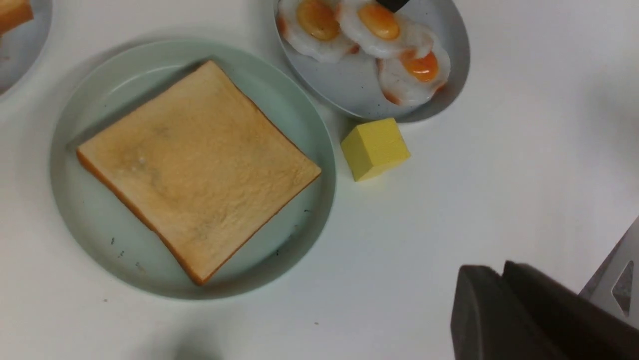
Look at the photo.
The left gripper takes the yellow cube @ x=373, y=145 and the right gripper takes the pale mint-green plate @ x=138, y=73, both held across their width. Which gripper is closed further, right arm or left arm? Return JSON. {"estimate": "left arm"}
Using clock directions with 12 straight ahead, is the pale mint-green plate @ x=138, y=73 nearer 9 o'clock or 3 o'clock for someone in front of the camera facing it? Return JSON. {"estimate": "3 o'clock"}
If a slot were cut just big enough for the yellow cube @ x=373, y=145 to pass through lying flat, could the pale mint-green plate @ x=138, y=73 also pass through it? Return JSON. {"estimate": "no"}
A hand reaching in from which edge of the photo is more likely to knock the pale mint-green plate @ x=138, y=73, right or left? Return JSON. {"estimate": "left"}
